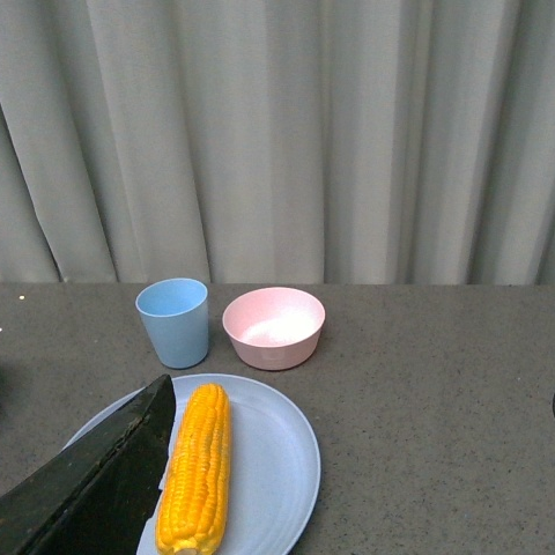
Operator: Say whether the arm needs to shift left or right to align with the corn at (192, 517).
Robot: Left
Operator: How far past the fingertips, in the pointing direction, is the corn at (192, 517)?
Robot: 116 mm
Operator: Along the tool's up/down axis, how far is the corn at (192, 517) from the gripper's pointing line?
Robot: Down by 228 mm
